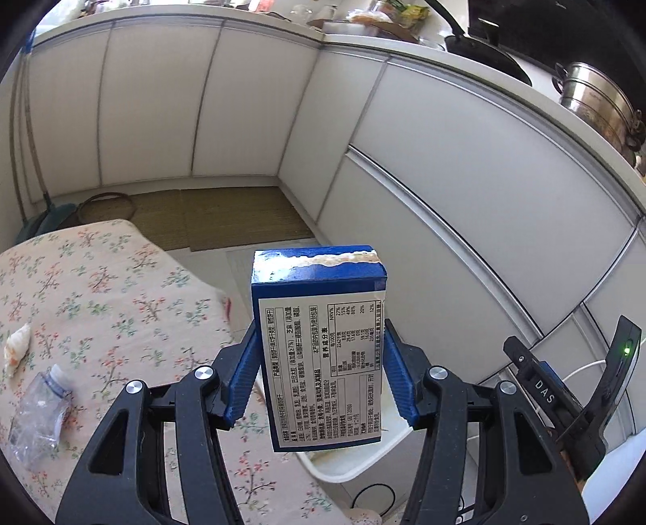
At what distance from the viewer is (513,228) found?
15.01 inches

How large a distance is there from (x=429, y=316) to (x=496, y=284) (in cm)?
19.6

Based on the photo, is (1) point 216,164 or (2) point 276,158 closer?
(1) point 216,164

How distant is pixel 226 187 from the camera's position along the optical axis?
3.465 feet

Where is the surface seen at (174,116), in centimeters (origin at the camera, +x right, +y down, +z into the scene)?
(-53.9, -53.7, 66.6)

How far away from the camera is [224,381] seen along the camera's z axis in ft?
0.234

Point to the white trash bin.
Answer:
(347,464)

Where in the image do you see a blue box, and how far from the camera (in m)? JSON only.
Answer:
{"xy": [321, 347], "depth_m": 0.103}

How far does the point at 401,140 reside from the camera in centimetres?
56.5

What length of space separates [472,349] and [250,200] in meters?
1.002

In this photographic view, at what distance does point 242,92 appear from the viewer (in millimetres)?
741

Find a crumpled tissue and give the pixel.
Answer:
(16, 349)

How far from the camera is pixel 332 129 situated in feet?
2.515

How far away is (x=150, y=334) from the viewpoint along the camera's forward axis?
0.274 m

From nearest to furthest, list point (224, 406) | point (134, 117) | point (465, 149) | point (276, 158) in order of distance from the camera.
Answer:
point (224, 406) < point (465, 149) < point (134, 117) < point (276, 158)

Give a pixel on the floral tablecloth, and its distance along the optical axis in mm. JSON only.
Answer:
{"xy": [120, 307], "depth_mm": 277}

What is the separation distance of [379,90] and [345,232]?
46.4 cm

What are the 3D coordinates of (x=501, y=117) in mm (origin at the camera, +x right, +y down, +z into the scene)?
(363, -298, 343)

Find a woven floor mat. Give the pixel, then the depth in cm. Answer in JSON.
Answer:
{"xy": [226, 218], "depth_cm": 91.3}

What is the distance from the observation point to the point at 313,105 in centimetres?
82.5

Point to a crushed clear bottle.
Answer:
[38, 411]

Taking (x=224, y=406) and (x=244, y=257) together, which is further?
(x=244, y=257)

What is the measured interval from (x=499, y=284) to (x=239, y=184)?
3.527 ft
